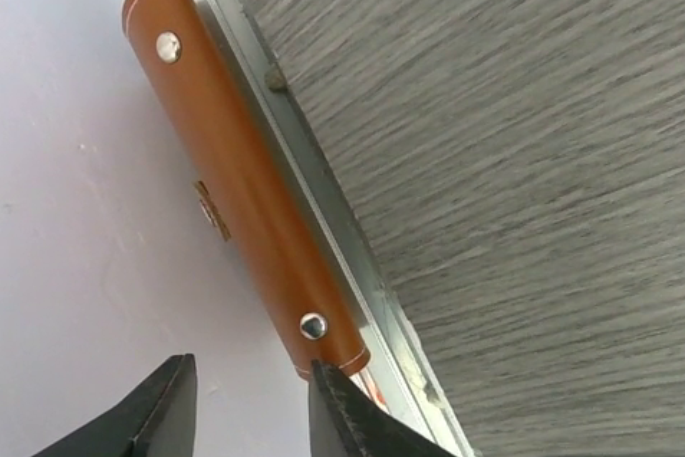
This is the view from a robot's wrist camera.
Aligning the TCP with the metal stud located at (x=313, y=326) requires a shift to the right.
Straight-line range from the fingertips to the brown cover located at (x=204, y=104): 63 millimeters.
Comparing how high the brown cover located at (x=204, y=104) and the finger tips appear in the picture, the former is higher.
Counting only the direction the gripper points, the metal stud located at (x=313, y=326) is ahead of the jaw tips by 9 millimeters.
